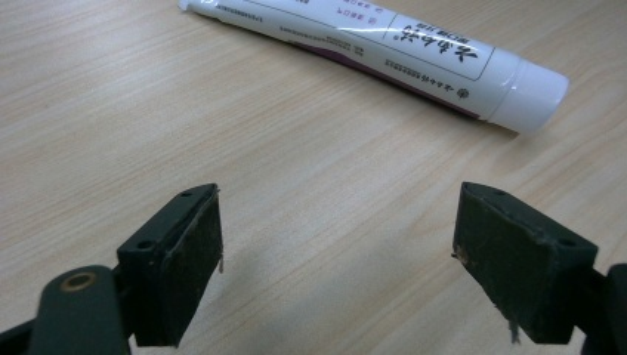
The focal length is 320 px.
depth of the point at <283, 315> (inches): 4.3
line length the toothpaste tube located at <385, 48> to the point at <541, 22> (inches): 4.9
d(the point at <283, 315>, the point at <491, 51>) (inches): 5.3
